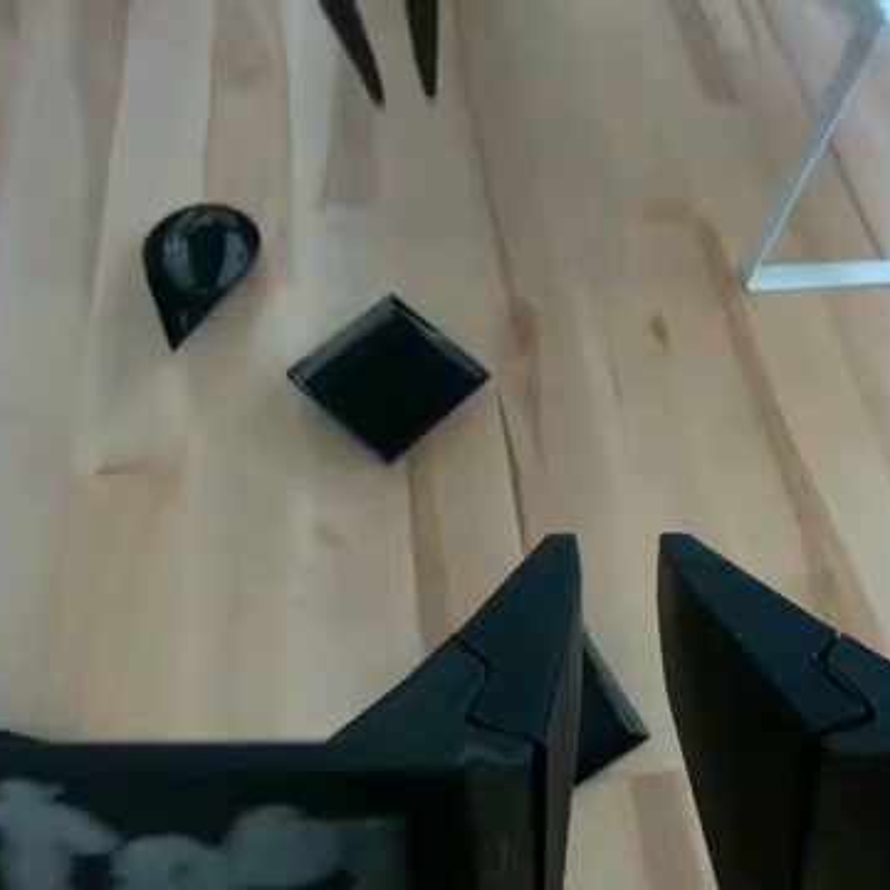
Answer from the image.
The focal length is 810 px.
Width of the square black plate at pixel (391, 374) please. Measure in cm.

roughly 6.0 cm

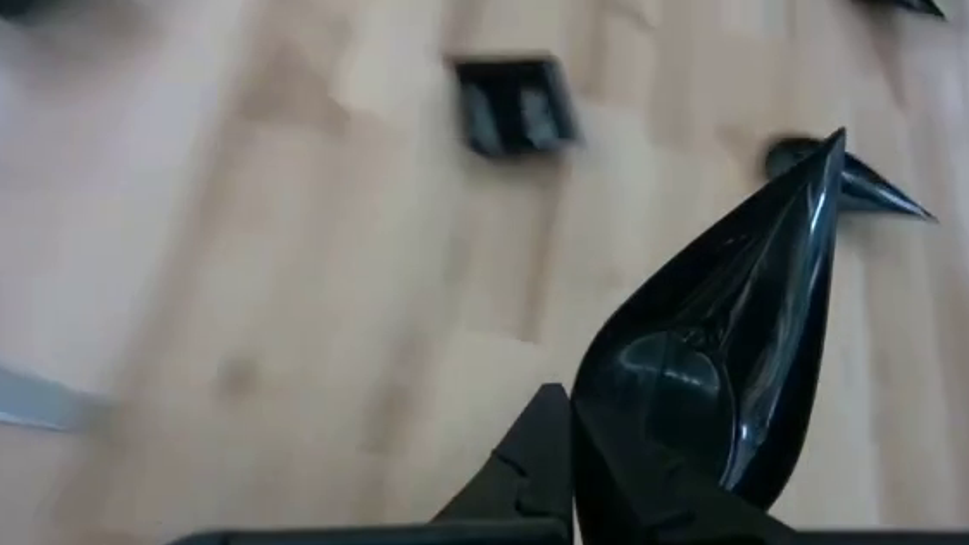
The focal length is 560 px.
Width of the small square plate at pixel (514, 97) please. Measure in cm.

roughly 6.0 cm

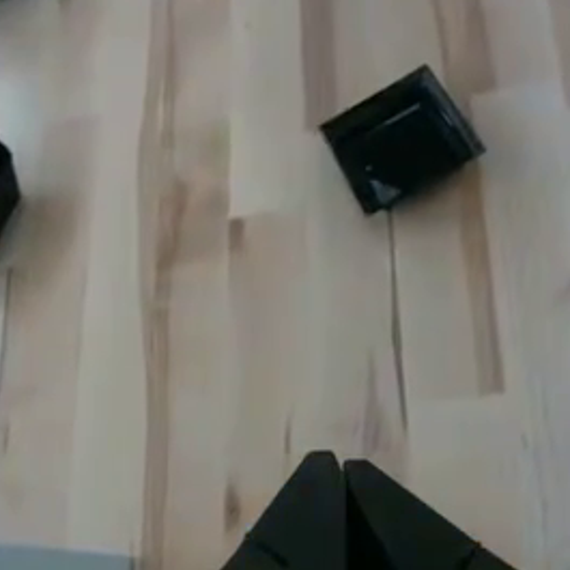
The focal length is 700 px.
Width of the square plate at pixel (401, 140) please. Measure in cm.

roughly 6.1 cm

